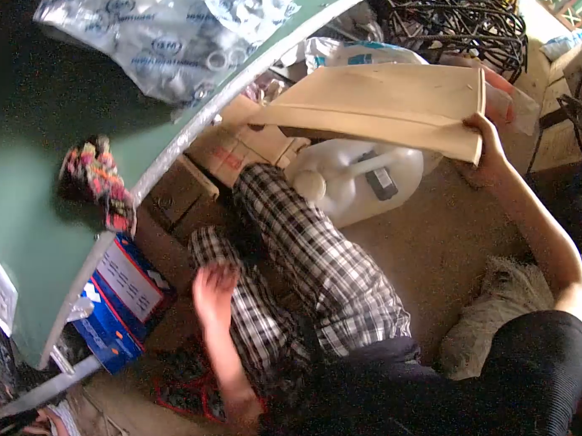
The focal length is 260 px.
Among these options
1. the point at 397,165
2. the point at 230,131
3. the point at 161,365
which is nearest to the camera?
the point at 397,165

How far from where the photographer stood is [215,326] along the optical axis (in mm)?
390

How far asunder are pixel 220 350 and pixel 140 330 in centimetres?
41.3

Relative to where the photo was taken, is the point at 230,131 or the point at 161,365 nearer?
the point at 161,365

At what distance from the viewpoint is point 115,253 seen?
2.043 ft

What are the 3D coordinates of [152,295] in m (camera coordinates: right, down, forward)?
(-0.390, 0.224, 0.634)

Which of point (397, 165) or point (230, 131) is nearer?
point (397, 165)

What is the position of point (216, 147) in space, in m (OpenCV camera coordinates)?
(-0.238, -0.226, 0.780)

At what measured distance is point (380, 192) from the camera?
53.5 centimetres

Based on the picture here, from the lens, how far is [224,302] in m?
0.439

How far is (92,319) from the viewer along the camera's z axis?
54.9cm

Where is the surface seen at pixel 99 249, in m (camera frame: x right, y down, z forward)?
(-0.322, 0.057, 0.347)

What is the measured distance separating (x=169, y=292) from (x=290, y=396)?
1.502 ft

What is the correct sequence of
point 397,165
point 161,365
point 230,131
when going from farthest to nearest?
1. point 230,131
2. point 161,365
3. point 397,165

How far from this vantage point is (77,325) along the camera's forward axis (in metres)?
0.540

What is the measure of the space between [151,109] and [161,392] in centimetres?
74.1

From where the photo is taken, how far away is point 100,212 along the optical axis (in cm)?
32.0

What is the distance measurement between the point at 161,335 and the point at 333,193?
0.613 metres

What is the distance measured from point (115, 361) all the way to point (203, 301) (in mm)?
488

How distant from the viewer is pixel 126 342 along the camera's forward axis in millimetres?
568

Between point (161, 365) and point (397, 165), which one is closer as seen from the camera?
point (397, 165)

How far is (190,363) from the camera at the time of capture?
0.610 m

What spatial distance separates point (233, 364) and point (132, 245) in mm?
475
